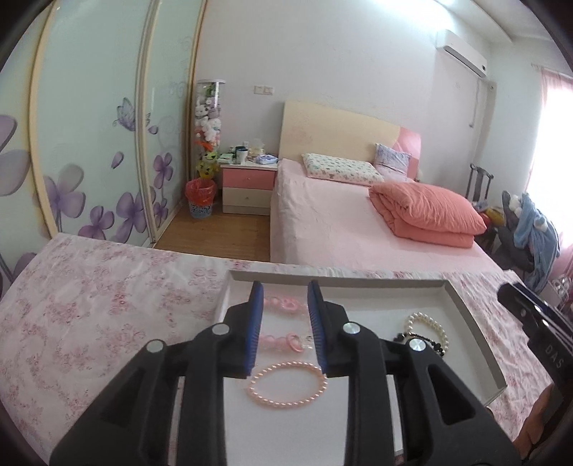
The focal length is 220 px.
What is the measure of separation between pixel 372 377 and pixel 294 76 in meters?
2.159

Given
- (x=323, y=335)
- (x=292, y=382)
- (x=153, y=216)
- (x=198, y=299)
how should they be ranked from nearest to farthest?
(x=323, y=335)
(x=292, y=382)
(x=198, y=299)
(x=153, y=216)

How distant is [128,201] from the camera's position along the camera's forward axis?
3.464ft

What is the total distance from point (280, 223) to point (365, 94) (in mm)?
1623

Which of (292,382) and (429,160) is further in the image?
(429,160)

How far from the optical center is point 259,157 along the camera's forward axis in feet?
6.006

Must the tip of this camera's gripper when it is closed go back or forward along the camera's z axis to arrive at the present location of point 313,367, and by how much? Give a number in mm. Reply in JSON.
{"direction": "forward", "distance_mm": 52}

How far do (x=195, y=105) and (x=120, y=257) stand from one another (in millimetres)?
1801

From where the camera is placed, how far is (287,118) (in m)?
1.781

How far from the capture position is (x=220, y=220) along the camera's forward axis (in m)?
1.806

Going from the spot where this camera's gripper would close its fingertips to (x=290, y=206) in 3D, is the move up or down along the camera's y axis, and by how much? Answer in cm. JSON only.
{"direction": "up", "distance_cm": 18.6}

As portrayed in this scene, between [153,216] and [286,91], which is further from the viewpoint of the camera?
[286,91]

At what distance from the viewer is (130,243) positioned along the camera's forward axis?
3.699 ft

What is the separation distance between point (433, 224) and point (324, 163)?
1014mm

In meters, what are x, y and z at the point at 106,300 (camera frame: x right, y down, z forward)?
(-0.227, 0.085, 0.199)

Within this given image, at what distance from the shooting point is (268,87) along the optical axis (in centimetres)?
167.3

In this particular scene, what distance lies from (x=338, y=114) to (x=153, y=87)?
1.567 metres

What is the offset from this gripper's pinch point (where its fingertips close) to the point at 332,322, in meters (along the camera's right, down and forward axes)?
(0.019, 0.001, -0.047)

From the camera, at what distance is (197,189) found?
1649 mm

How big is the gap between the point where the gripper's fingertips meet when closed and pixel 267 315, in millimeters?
115

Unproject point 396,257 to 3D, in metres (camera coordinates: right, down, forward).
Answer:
(0.507, 0.111, 0.914)

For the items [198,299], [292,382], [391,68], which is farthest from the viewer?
[391,68]

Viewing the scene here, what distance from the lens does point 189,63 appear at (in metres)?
1.390

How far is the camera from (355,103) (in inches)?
69.85

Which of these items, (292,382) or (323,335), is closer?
(323,335)

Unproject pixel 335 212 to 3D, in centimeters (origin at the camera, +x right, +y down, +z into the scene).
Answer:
(27.7, -12.1, 120.8)

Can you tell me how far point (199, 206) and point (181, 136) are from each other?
67.0 cm
